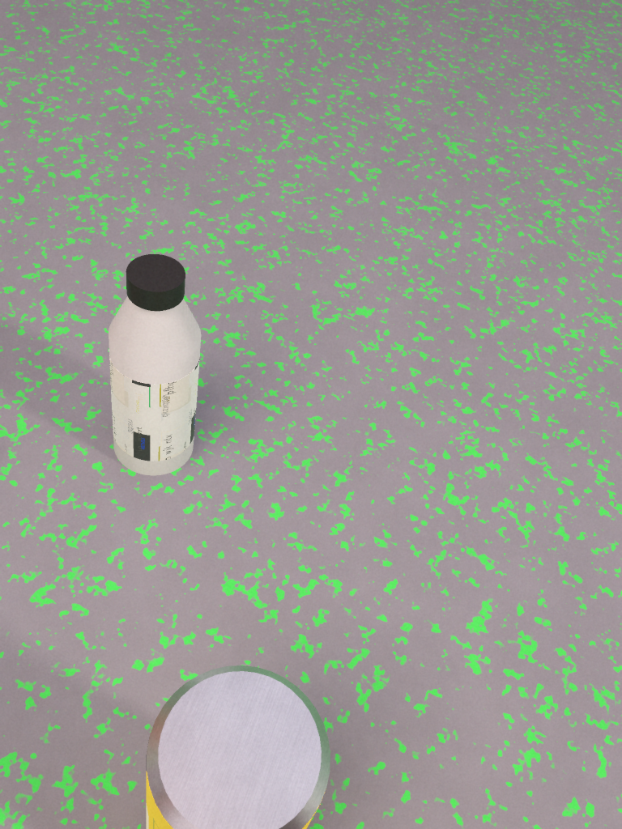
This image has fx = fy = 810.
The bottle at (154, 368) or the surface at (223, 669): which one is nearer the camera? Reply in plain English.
In the comparison between the bottle at (154, 368) and the surface at (223, 669), the closer to the camera is the surface at (223, 669).
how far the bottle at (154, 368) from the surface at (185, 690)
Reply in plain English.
The distance of the bottle at (154, 368) from the surface at (185, 690) is about 18.9 cm.
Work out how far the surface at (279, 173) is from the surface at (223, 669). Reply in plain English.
The segment joining the surface at (279, 173) and the surface at (223, 669) has a length of 54.2 cm.
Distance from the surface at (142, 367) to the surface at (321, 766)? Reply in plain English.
The straight-line distance between the surface at (321, 766) and the surface at (142, 367) is 22.9 cm.
